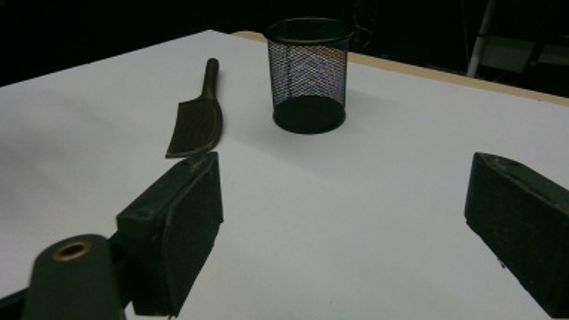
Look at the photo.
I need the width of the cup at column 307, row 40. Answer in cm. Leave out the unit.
7.7
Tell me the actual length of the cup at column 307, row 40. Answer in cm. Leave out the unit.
12.7
